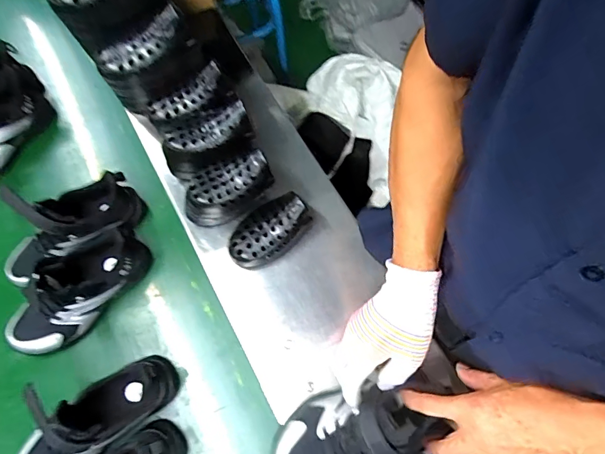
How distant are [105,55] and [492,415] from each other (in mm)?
649

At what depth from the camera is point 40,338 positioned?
1.715 feet

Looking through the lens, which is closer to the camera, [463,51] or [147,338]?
[463,51]

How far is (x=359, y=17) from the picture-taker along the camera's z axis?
4.661 ft

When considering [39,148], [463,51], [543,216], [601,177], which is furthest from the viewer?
[39,148]

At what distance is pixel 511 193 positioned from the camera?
0.261 m

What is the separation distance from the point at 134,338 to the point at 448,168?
0.476 m

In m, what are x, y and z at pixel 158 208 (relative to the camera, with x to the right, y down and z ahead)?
(-0.235, -0.030, 0.637)

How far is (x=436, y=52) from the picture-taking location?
1.145 ft

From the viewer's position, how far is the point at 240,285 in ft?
1.920

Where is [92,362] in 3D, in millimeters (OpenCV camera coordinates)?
(-300, 194, 554)

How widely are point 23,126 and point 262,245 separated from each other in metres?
0.465

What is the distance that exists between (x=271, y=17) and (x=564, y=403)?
1.052 m

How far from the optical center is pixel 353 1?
141.6 centimetres

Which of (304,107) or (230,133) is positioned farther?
(304,107)

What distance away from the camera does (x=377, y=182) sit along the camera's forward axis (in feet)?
3.555

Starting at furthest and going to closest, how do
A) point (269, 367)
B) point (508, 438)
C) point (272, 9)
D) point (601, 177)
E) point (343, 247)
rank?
point (272, 9)
point (343, 247)
point (269, 367)
point (508, 438)
point (601, 177)

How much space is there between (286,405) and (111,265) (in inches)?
12.70

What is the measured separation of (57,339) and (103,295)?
8.5 cm

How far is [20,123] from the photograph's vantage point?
0.644 m

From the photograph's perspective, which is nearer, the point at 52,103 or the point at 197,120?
the point at 197,120

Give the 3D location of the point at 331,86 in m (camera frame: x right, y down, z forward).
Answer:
(0.079, -0.395, 1.141)

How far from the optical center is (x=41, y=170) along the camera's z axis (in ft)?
2.214
